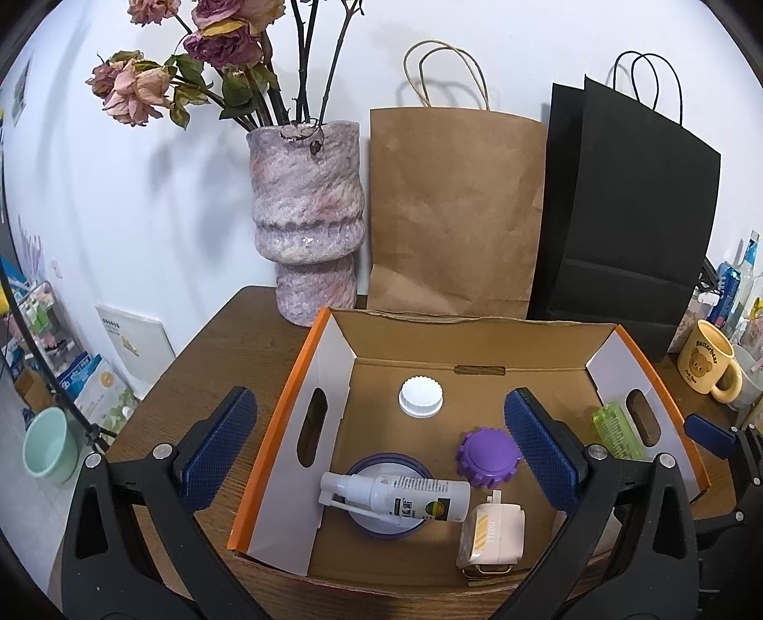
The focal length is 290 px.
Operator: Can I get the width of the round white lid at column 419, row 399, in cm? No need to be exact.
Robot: 4 cm wide.
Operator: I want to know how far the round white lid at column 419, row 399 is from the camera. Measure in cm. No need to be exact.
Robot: It's 25 cm away.
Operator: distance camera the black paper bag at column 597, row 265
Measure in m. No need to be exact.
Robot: Roughly 0.25 m.
